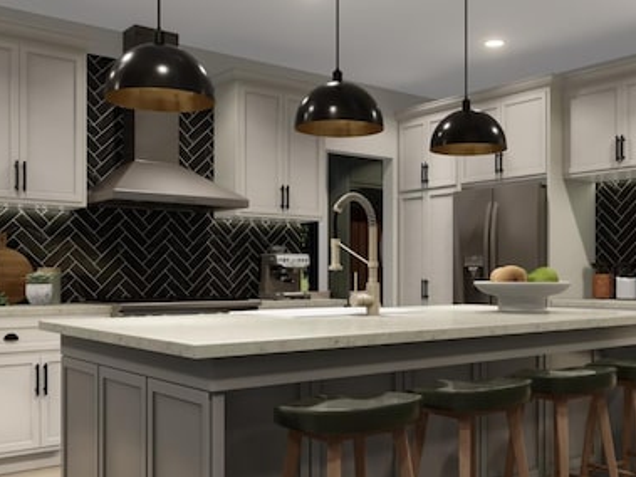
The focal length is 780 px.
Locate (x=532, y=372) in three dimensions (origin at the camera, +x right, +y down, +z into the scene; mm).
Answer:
(879, 546, 3125)

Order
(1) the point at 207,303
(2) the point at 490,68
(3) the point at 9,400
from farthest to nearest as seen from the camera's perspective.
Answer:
(2) the point at 490,68, (1) the point at 207,303, (3) the point at 9,400

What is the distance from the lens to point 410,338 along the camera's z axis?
2657 mm

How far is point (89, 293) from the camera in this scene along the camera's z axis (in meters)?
5.51

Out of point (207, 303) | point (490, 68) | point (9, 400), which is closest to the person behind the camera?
point (9, 400)

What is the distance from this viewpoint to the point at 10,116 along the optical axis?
15.8ft

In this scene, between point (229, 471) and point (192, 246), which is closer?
point (229, 471)

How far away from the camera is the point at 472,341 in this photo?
301 cm

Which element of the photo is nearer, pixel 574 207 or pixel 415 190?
pixel 574 207

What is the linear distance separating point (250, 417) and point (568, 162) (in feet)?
12.8

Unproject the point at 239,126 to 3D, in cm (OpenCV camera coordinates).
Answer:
(-59, -84, 591)

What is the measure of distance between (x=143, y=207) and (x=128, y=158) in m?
0.37

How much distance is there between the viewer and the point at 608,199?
233 inches

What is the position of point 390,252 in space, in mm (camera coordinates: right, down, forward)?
(699, 138, 7481)

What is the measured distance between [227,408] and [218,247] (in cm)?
356

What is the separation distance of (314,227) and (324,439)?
5064mm

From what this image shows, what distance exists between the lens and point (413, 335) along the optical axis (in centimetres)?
267

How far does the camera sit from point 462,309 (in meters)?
3.96

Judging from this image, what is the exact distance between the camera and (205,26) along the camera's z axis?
5640 mm

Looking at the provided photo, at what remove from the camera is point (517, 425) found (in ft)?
9.42

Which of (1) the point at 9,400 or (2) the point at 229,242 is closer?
(1) the point at 9,400

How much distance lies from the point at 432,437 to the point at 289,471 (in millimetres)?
976

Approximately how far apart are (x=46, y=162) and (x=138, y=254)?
105cm
